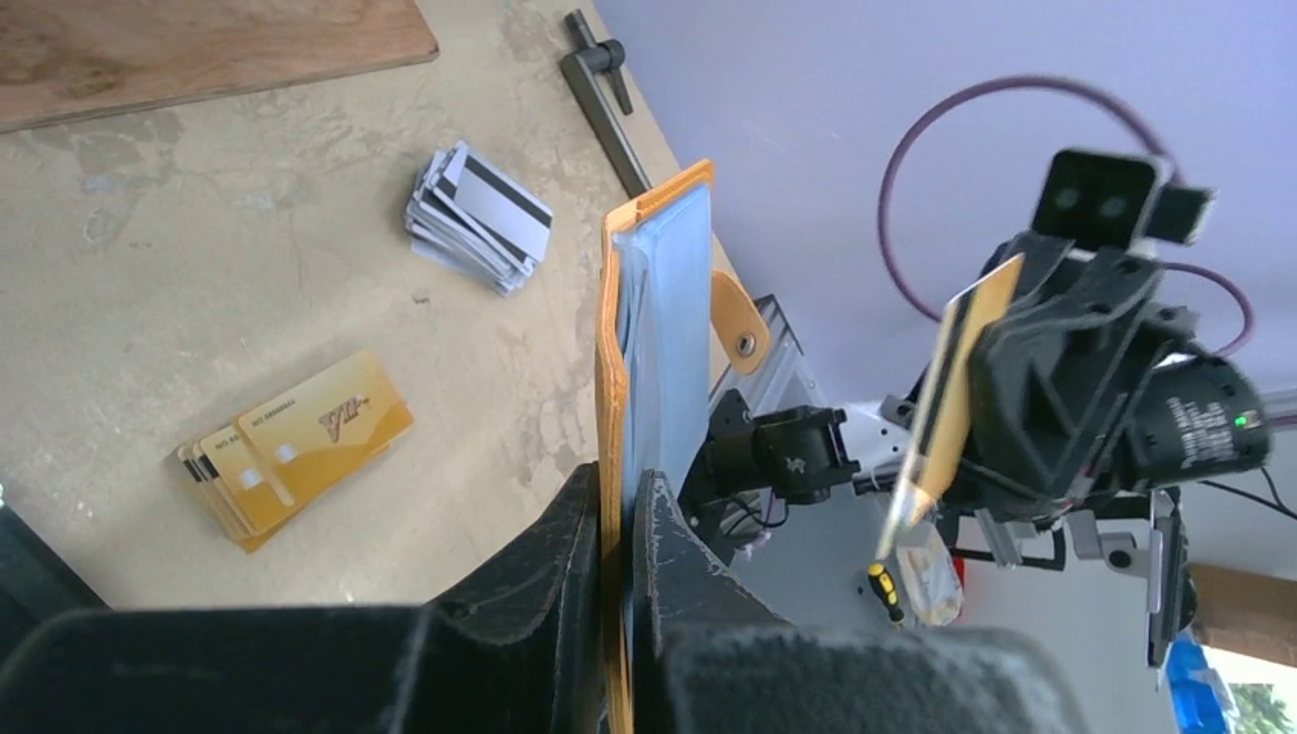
> With the gripper opened to 9 cm, will the yellow-orange card @ (312,431) fit between the fingers? (Y/N)
Y
> What would the yellow-orange card @ (312,431) measure tip to tip? Use a full sentence.
Based on the photo, the length of the yellow-orange card @ (312,431) is estimated at 8.3 cm.
